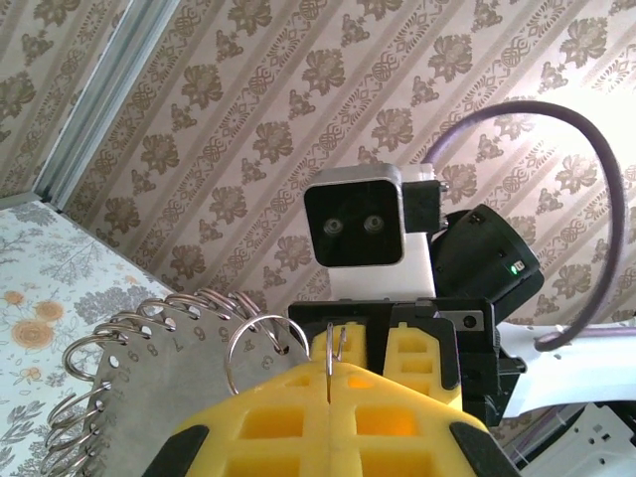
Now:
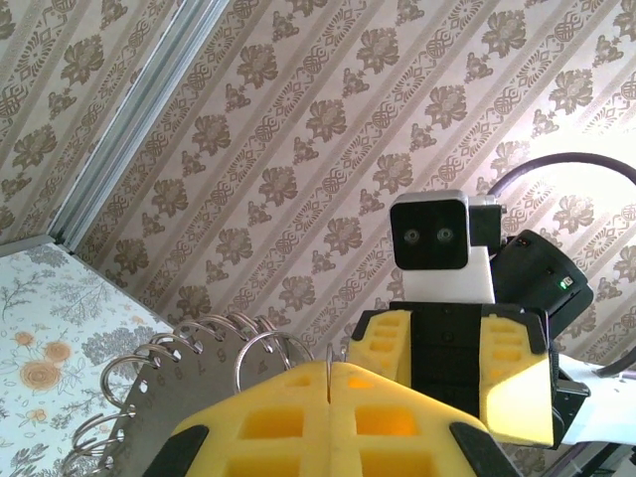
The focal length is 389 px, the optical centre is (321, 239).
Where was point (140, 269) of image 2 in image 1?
[132, 229]
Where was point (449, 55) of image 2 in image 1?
[455, 1]
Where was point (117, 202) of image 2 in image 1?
[105, 158]
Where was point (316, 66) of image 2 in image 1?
[313, 11]
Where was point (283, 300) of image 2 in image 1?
[279, 260]
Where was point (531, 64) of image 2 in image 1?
[543, 11]
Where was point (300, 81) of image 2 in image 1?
[296, 28]
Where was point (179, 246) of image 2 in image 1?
[171, 205]
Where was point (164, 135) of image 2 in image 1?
[151, 87]
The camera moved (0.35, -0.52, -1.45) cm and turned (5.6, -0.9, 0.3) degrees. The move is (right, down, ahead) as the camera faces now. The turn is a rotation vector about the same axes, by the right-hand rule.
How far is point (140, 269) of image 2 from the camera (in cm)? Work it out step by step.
Same point in image 1: (132, 229)
Lens distortion: small
Without the rotation = (132, 229) rotated by (-5.6, 0.9, -0.3) degrees = (139, 268)
Shift in x = 139 − 140 = -1 px, too small to triangulate
Depth by eye ≈ 71.2 cm
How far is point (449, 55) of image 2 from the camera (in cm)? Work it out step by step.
Same point in image 1: (455, 1)
Lens distortion: small
Without the rotation = (455, 1) rotated by (-5.6, 0.9, -0.3) degrees = (454, 49)
Shift in y = 49 − 55 = -6 px, too small to triangulate
Depth by eye ≈ 60.4 cm
